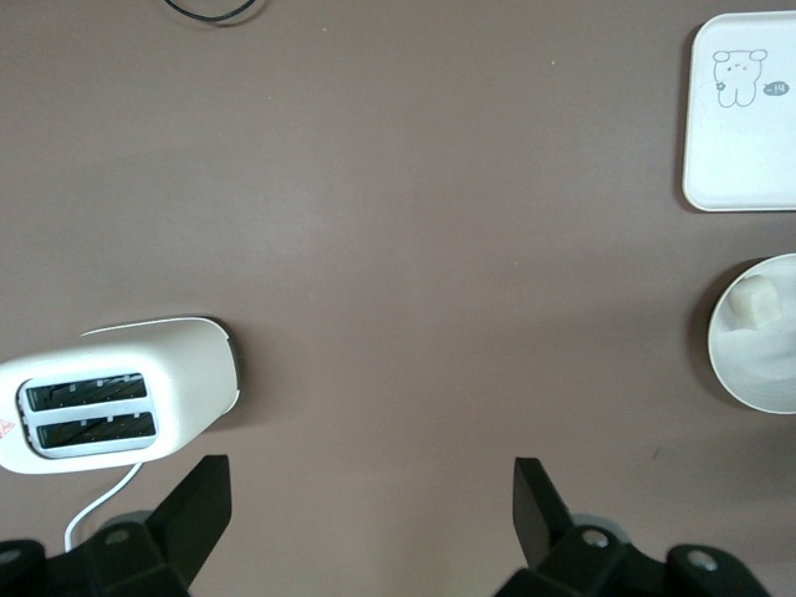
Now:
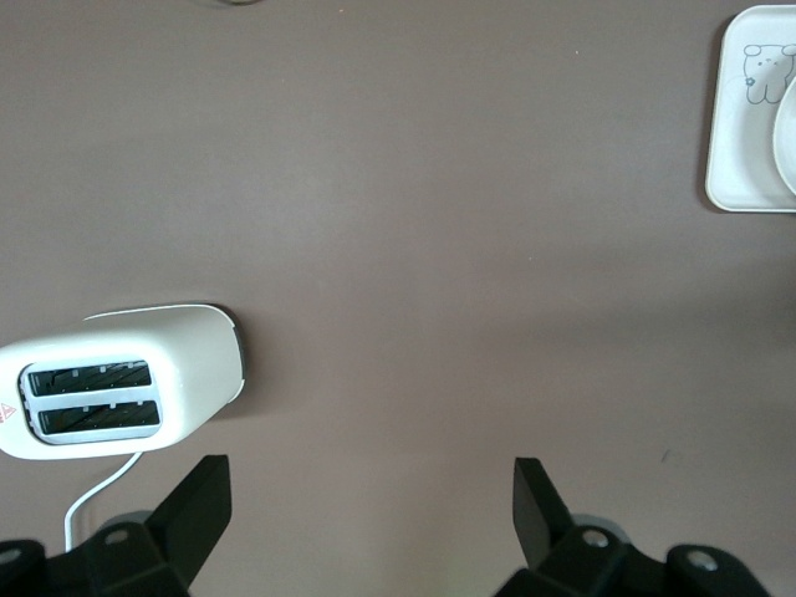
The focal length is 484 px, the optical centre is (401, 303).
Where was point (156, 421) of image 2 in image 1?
[152, 432]
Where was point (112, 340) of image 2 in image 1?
[108, 353]
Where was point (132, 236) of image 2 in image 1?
[127, 253]
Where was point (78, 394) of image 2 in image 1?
[76, 408]
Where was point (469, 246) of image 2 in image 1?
[455, 253]
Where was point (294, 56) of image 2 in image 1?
[280, 75]
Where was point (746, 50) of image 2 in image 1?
[716, 56]
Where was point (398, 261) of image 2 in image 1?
[387, 270]
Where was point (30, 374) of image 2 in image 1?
[28, 390]
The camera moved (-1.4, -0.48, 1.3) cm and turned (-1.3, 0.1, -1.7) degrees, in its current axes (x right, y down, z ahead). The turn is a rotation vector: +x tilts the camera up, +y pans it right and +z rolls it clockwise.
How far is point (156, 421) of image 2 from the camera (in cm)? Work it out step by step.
In image 1: (152, 432)
Lens distortion: small
With the camera's turn undone = (152, 432) rotated by (1.3, -0.1, 1.7) degrees = (149, 413)
Shift in y = 413 − 421 = -8 px, too small to triangulate
Depth ≈ 50.4 cm
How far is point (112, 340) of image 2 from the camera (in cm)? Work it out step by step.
In image 1: (108, 353)
Lens distortion: small
With the camera's turn undone = (108, 353) rotated by (1.3, -0.1, 1.7) degrees = (106, 333)
Shift in y = 333 − 340 = -7 px, too small to triangulate
Depth ≈ 48.4 cm
